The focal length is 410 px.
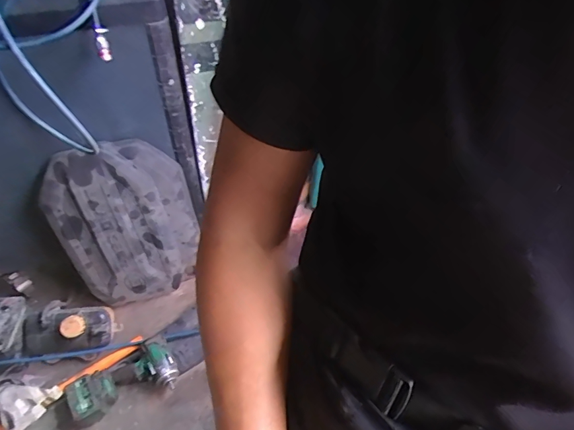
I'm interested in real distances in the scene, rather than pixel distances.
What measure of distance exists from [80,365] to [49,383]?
0.093 meters

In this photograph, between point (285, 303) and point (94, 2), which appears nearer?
point (285, 303)

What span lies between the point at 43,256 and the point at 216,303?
1.351 meters

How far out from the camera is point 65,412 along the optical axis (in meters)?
1.266

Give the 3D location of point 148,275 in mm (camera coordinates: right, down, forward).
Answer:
(-463, 203, 1397)

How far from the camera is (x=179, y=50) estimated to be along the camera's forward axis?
42.87 inches

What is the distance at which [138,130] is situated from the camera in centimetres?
125.1

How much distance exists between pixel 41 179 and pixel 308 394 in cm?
115.0

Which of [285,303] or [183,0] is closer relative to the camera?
[285,303]

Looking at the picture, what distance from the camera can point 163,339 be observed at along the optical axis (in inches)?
53.16

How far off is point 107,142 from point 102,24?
0.327m

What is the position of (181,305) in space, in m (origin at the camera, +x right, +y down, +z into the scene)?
(-0.383, 0.329, 1.510)

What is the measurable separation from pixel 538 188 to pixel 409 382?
0.504 ft

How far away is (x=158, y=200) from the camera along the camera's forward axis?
128.0cm

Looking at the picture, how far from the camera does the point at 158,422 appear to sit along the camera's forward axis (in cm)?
122.4

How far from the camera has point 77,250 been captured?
129.4 cm

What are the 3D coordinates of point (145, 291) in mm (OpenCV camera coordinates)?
(-497, 272, 1472)

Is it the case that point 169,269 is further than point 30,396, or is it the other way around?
point 169,269

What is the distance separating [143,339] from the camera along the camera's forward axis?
1.374 meters

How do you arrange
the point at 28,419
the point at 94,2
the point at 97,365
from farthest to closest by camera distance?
the point at 97,365 → the point at 28,419 → the point at 94,2

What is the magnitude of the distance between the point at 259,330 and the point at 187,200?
1.070 m

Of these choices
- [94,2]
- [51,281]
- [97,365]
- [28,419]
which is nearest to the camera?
[94,2]

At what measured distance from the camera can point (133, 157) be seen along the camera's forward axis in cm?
120.1
